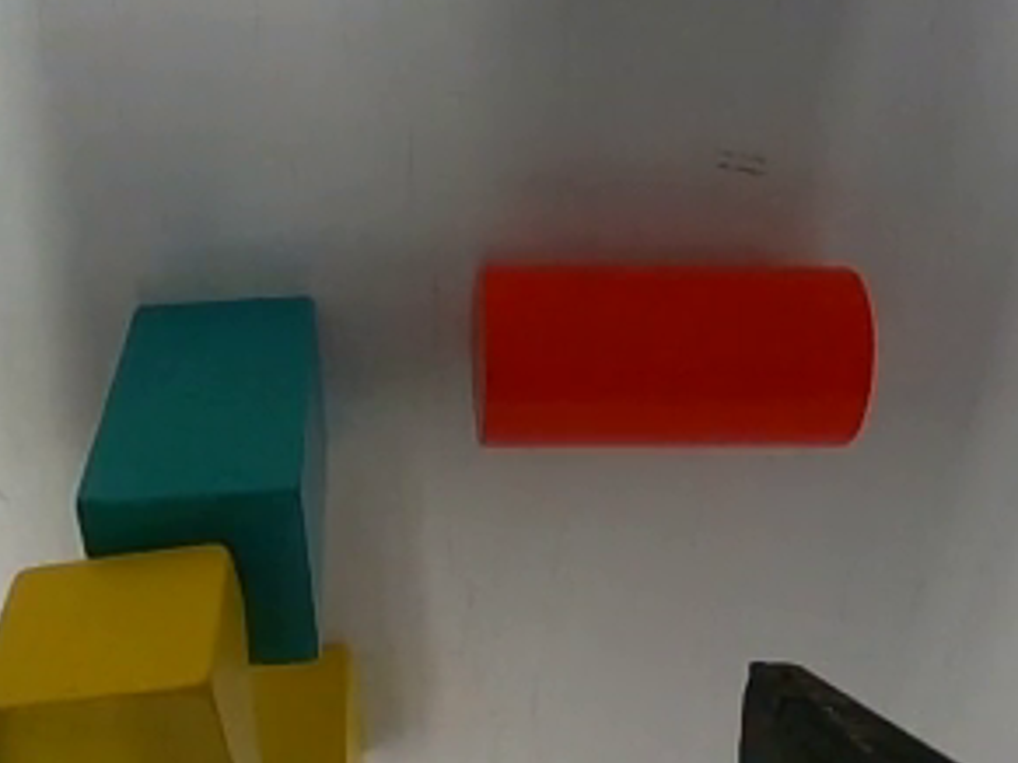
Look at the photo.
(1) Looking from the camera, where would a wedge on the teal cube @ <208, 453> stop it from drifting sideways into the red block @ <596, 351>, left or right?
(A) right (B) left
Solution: (A) right
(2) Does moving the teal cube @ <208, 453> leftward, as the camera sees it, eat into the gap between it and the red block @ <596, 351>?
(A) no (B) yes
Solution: (A) no
